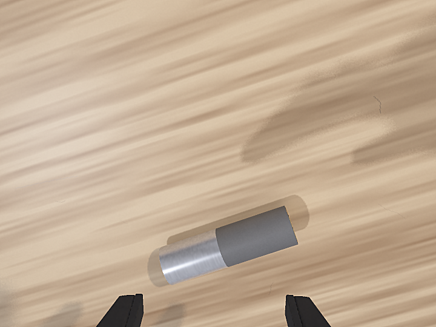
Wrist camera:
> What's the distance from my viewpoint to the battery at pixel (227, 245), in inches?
8.6 in
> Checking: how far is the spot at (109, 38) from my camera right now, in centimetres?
20.6 cm
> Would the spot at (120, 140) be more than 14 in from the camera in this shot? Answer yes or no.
no
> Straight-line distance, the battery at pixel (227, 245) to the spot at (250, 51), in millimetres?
96 mm
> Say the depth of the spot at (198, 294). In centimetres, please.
25.0 cm
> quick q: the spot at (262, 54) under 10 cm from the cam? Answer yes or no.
no
